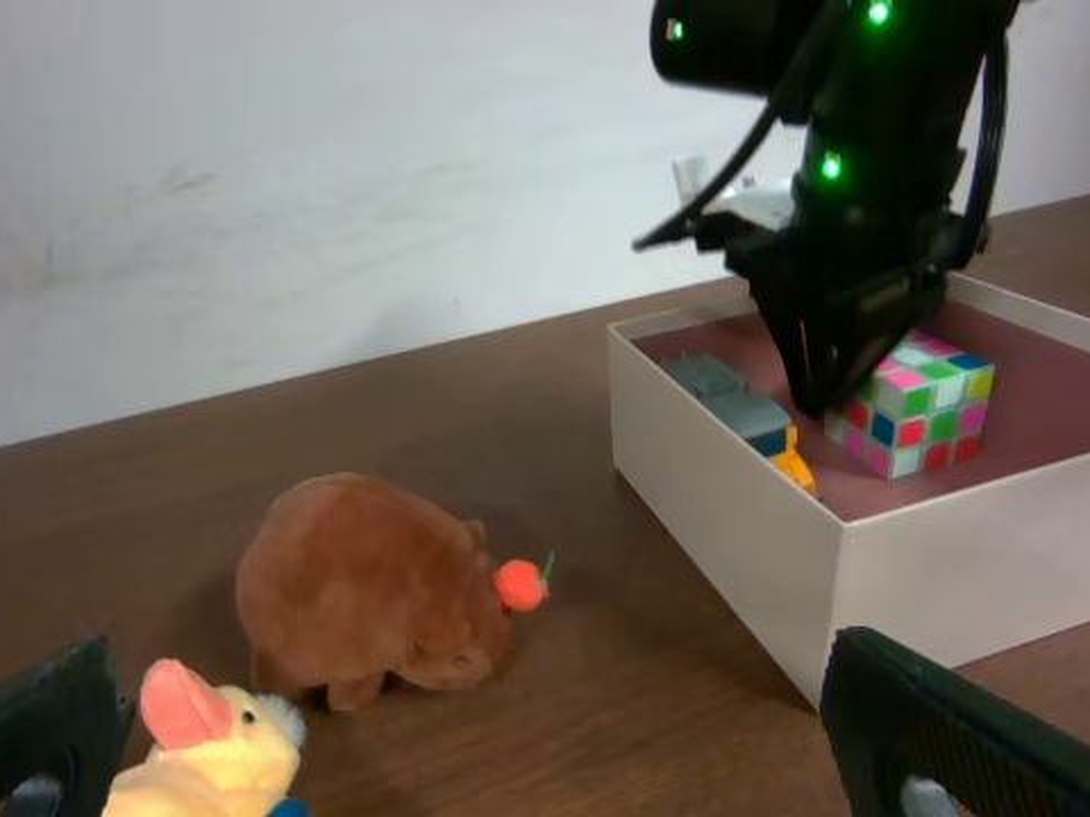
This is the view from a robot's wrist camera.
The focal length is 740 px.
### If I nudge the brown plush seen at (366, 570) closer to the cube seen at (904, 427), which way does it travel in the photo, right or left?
Right

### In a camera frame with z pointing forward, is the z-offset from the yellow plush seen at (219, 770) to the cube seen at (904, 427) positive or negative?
Positive

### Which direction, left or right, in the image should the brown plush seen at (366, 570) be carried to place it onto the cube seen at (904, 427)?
Right

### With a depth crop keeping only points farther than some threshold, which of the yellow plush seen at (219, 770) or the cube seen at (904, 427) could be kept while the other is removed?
The cube

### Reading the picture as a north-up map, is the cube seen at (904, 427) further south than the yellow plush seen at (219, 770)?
No

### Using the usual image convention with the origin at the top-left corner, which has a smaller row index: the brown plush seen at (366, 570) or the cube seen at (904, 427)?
The cube

